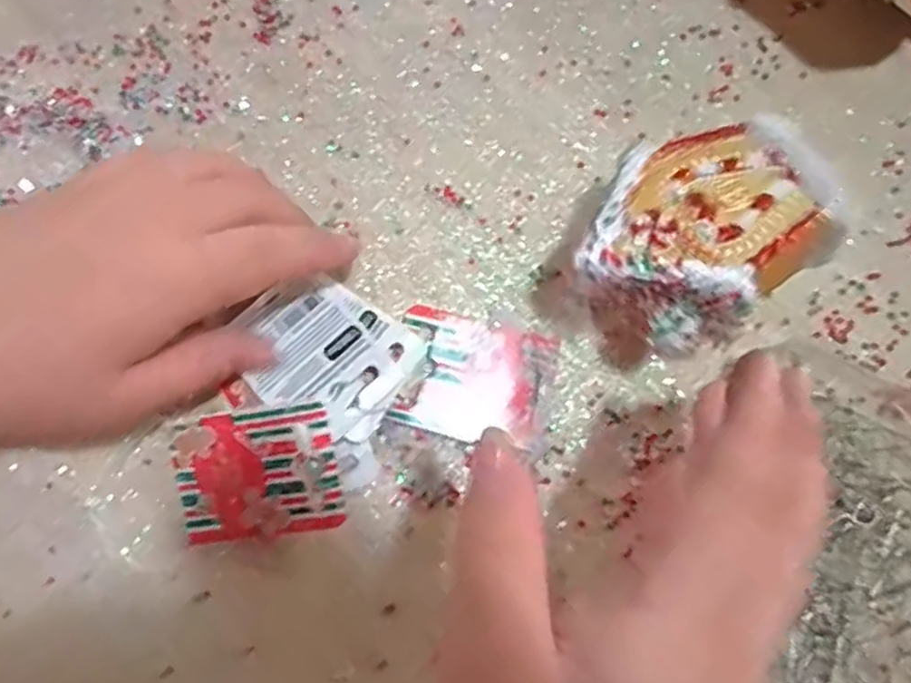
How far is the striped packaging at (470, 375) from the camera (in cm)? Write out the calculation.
Opposite edges: (402, 316), (554, 355)
True size ≈ 5.8 cm
Apparent size = √((554 - 402)² + (355 - 316)²) = 157 px
Focal length ≈ 710 px
Depth = focal length · true size / apparent size = 710 · 5.8 / 157 = 26.2 cm
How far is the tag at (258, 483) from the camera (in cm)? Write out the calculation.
Opposite edges: (175, 480), (338, 462)
True size ≈ 5.6 cm
Apparent size = √((338 - 175)² + (480 - 462)²) = 164 px
Depth = focal length · true size / apparent size = 710 · 5.6 / 164 = 24.2 cm
